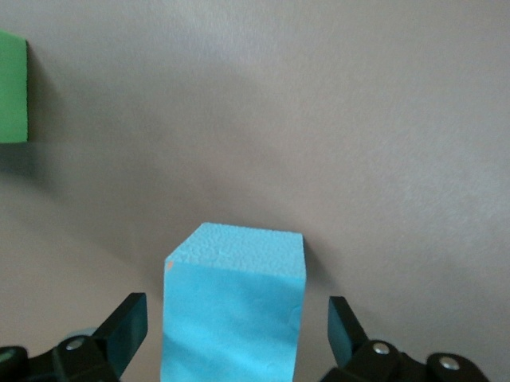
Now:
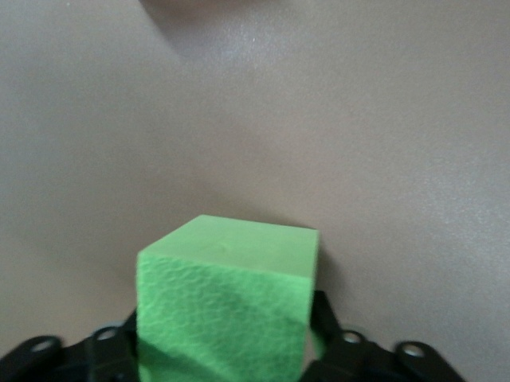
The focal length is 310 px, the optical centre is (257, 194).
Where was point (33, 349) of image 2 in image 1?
on the gripper
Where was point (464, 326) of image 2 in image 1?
[129, 111]
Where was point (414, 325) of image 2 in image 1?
[94, 114]
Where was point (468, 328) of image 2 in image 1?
[132, 112]
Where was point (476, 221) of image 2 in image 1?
[124, 15]
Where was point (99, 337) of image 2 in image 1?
on the gripper
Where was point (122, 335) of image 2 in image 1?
on the gripper
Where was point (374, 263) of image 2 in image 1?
[57, 60]
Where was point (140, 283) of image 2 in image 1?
moved
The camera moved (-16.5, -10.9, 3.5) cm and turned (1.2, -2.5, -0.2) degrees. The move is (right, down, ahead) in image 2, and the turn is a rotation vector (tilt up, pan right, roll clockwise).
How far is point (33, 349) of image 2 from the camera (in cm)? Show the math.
In image 1: it moves with the camera, so can't triangulate
Estimated depth ≈ 9.9 cm
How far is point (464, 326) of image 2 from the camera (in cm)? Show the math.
In image 1: (129, 111)
Lens distortion: small
Corrected for the turn = (129, 111) rotated by (-1.2, 2.5, 0.2) degrees = (145, 119)
Parallax in x = 145 - 464 = -319 px
Pixels from centre = 145 - 257 = -112 px
Depth = (focal length * move right - pixels from centre * move ahead) / parallax = (310 * (-16.5) - (-112) * 3.5) / (-319) = (-5115 - (-392)) / (-319) = -4723 / (-319) = 14.8 cm
